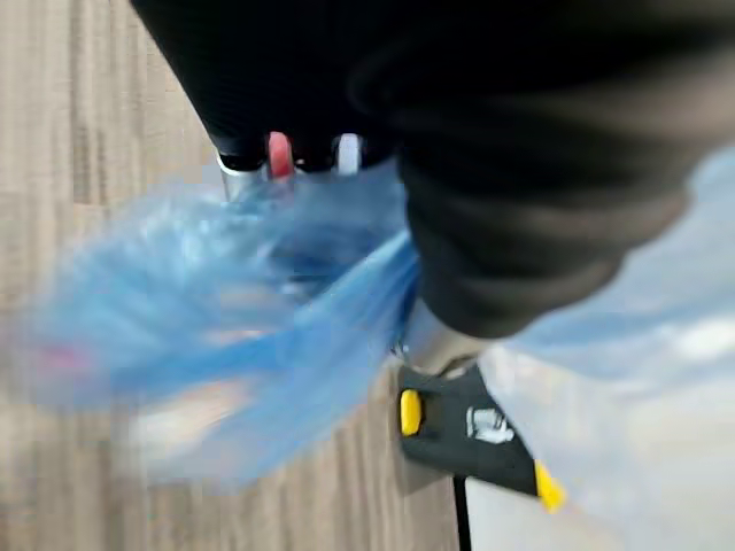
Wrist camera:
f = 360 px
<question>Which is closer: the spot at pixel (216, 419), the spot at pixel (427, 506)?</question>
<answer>the spot at pixel (216, 419)</answer>
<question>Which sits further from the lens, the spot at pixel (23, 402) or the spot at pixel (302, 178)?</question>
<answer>the spot at pixel (23, 402)</answer>
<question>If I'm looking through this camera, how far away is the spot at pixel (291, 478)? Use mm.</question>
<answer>about 799 mm</answer>
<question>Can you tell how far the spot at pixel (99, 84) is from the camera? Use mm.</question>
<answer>about 592 mm</answer>
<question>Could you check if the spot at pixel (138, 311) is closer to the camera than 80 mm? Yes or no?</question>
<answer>no</answer>
